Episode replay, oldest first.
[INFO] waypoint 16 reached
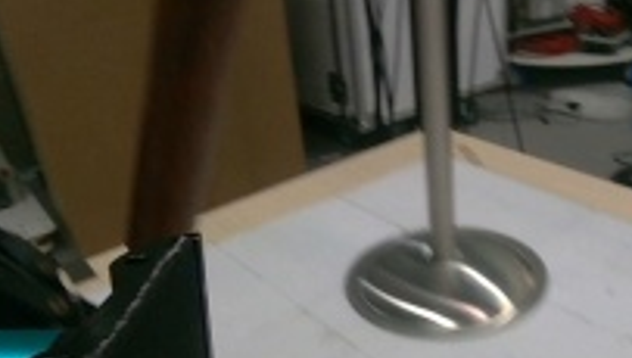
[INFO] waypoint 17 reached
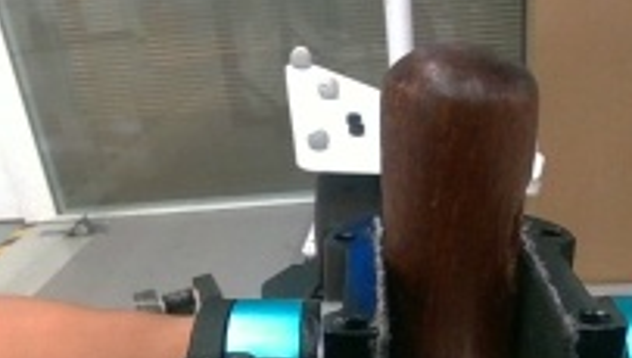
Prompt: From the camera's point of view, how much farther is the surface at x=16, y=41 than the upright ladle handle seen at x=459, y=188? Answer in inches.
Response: 103.1 inches behind.

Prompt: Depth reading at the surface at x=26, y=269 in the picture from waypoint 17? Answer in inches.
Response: Roughly 99.4 inches.

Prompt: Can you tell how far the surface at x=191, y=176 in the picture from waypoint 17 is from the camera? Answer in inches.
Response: 109.3 inches.

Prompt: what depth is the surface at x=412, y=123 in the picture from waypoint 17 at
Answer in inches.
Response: The camera is 3.2 inches from the surface at x=412, y=123 in the picture from waypoint 17.

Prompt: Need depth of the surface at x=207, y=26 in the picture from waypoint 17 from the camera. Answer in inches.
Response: It's roughly 101.5 inches from the lens.

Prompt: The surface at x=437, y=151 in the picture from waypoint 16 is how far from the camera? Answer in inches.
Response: About 17.6 inches from the camera.

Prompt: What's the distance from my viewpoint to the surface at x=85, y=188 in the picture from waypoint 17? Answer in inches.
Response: Its depth is about 112.5 inches.

